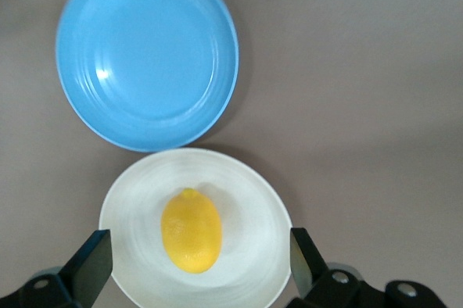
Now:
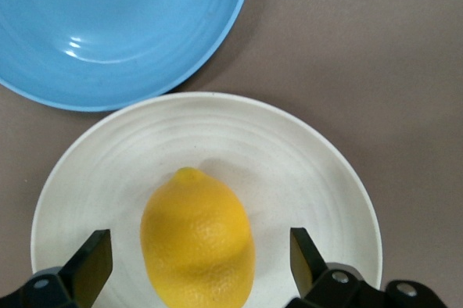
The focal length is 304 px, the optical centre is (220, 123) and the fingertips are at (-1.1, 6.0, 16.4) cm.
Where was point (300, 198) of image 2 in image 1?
[254, 211]
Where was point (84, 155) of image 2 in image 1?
[132, 175]
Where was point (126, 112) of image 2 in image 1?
[157, 155]
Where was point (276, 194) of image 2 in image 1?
[240, 207]
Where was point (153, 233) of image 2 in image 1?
[167, 222]
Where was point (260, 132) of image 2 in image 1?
[234, 171]
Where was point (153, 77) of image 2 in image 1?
[176, 134]
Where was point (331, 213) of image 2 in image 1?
[271, 222]
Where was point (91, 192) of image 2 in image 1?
[133, 195]
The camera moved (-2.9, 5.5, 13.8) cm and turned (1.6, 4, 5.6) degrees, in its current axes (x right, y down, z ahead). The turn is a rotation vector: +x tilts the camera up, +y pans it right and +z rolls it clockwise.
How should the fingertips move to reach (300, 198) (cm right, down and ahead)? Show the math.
Match in image 1: (254, 211)
Lens distortion: small
With the camera's turn undone = (254, 211) rotated by (-1.6, -4, -5.6) degrees = (242, 217)
Parallax in x = 242 - 300 = -58 px
Pixels from centre = 242 - 220 = 22 px
Depth = (focal length · move right - pixels from centre · move ahead) / parallax = (304 · (-2.9) - 22 · 13.8) / (-58) = (-881.6 - 303.6) / (-58) = -1185.2 / (-58) = 20.4 cm
Right of the camera = (x - centre x) · depth / focal length = (300 - 220) · 20.4 / 304 = 5.4 cm
Down from the camera = (y - centre y) · depth / focal length = (198 - 123) · 20.4 / 304 = 5.0 cm
Offset = (right, down, depth) - fingertips = (5.4, 5.0, 20.4) - (-1.1, 6.0, 16.4) = (6.5, -1.0, 4.0) cm
Between the fingers? no
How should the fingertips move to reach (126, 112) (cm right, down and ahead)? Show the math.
Match in image 1: (157, 155)
Lens distortion: small
With the camera's turn undone = (157, 155) rotated by (-1.6, -4, -5.6) degrees = (138, 171)
Parallax in y = 171 - 112 = 59 px
Pixels from centre = 171 - 123 = 48 px
Depth = (focal length · move down - pixels from centre · move ahead) / parallax = (304 · 5.5 - 48 · 13.8) / 59 = (1672 - 662.4) / 59 = 1009.6 / 59 = 17.1 cm
Right of the camera = (x - centre x) · depth / focal length = (126 - 220) · 17.1 / 304 = -5.3 cm
Down from the camera = (y - centre y) · depth / focal length = (112 - 123) · 17.1 / 304 = -0.6 cm
Offset = (right, down, depth) - fingertips = (-5.3, -0.6, 17.1) - (-1.1, 6.0, 16.4) = (-4.2, -6.6, 0.7) cm
Between the fingers? no
